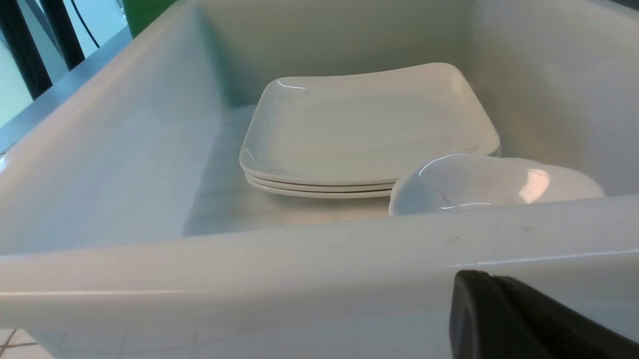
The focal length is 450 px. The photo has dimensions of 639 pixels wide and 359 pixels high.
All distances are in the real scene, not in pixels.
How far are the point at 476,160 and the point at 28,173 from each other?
0.874 feet

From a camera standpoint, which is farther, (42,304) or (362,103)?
(362,103)

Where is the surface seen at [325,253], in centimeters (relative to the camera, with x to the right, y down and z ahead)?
(0.1, 2.1, 13.9)

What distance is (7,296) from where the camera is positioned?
0.138 meters

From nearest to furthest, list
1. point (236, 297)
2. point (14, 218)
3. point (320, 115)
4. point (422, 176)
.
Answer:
point (236, 297) < point (14, 218) < point (422, 176) < point (320, 115)

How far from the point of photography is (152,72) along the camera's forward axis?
1.235 ft

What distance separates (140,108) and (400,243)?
0.271 m

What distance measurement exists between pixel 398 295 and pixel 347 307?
0.016 m

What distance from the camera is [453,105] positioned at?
0.463m

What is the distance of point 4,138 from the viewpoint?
1.981 feet

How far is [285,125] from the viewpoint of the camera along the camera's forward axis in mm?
457

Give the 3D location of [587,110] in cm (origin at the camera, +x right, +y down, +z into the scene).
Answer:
(20.5, -5.7, 35.0)

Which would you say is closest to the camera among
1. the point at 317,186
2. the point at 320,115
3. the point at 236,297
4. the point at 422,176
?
the point at 236,297

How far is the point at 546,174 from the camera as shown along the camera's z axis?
29.7 centimetres

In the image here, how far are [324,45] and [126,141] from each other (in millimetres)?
330

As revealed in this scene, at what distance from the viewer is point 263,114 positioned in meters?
0.466

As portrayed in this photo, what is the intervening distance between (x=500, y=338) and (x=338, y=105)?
0.422 meters

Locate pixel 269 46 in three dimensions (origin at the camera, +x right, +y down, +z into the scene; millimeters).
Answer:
(-67, -178, 576)

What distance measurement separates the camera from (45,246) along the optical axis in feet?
0.726

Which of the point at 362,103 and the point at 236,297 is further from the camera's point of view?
the point at 362,103

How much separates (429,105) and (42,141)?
353 millimetres

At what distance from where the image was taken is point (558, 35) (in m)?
0.388

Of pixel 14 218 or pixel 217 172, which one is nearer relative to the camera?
pixel 14 218
